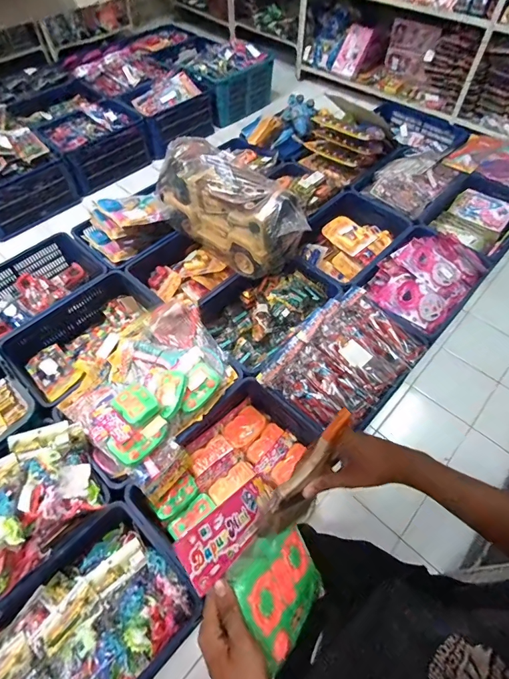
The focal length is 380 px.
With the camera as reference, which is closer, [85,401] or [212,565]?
[212,565]

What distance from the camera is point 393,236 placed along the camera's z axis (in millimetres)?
2127

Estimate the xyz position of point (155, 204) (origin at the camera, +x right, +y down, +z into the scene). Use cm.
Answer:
(-51.5, -70.2, 196.6)

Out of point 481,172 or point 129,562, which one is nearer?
point 129,562

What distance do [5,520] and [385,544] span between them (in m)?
1.29

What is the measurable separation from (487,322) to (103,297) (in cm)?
202.0

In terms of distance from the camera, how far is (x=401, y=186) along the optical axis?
7.037ft

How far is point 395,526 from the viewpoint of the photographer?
1475 mm

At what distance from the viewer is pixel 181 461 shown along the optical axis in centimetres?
128.2

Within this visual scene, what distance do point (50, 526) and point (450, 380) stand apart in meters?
1.75

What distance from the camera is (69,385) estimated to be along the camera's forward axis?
5.421ft

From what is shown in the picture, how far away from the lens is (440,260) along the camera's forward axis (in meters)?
1.74

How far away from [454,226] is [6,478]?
244.8cm

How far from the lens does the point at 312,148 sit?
7.571ft

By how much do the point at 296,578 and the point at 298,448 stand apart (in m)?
0.99

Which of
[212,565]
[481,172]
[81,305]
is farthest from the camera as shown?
[481,172]

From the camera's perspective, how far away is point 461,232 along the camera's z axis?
7.176 feet

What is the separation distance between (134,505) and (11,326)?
1240 millimetres

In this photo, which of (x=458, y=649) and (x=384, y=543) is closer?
(x=458, y=649)

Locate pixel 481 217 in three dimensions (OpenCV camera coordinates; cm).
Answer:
(131.5, -70.5, 218.9)

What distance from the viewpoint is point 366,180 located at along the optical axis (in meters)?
2.20

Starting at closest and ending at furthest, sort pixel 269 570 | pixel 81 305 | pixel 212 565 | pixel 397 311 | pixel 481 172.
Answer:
pixel 212 565 → pixel 269 570 → pixel 397 311 → pixel 81 305 → pixel 481 172

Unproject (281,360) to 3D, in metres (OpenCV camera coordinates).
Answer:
(0.103, 0.080, 1.445)
